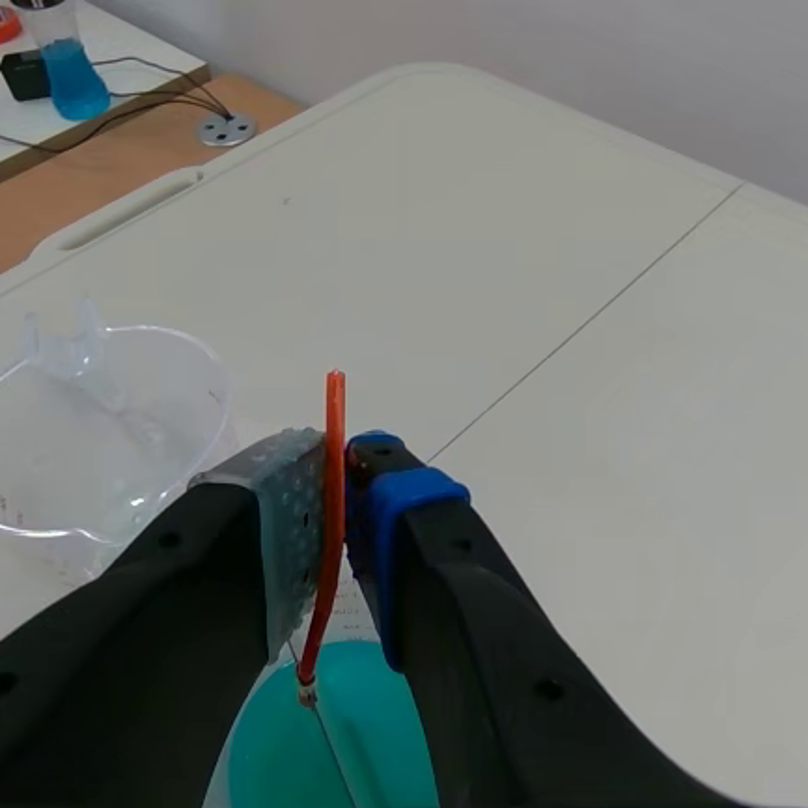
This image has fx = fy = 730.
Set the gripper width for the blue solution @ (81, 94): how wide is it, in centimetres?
5.8
